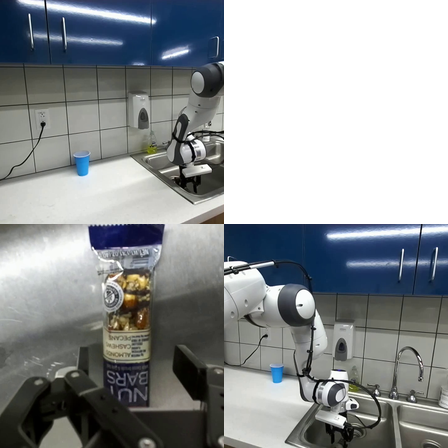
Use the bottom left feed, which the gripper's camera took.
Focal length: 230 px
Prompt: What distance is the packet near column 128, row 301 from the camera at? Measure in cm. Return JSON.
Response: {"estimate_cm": 15.4}

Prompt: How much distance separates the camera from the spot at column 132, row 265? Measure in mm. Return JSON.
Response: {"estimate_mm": 152}

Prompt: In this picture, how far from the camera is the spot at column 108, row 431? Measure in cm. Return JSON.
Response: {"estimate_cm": 8.0}

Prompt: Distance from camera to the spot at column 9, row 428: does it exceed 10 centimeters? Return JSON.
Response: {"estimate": false}

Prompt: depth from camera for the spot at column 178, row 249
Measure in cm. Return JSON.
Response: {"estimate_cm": 15.8}

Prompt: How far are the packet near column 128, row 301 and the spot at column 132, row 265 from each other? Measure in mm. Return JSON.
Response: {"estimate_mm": 24}

